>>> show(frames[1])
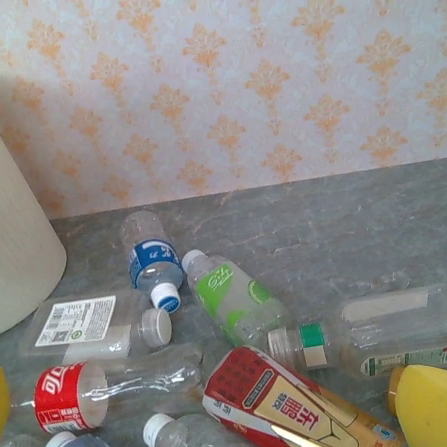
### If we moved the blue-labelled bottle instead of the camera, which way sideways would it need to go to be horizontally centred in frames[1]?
Right

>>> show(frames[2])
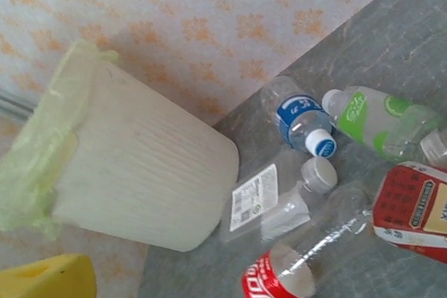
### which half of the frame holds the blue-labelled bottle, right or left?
Right

